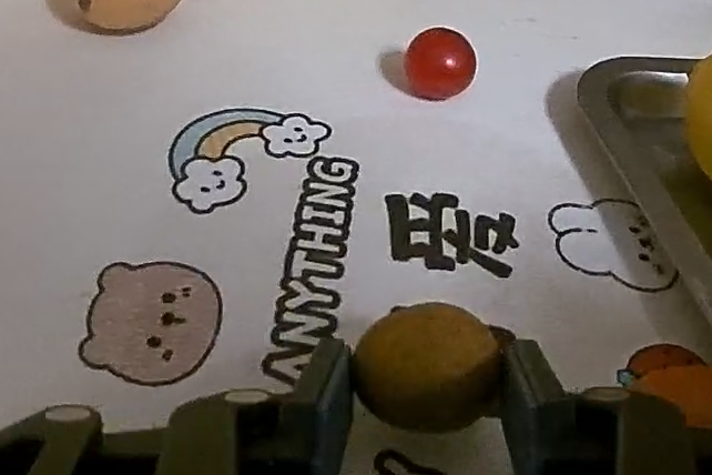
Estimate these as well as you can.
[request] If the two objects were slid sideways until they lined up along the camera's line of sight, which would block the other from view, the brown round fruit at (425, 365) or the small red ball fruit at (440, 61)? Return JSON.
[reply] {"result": "the brown round fruit"}
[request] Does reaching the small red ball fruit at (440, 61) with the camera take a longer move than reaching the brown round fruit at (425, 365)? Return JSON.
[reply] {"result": "yes"}
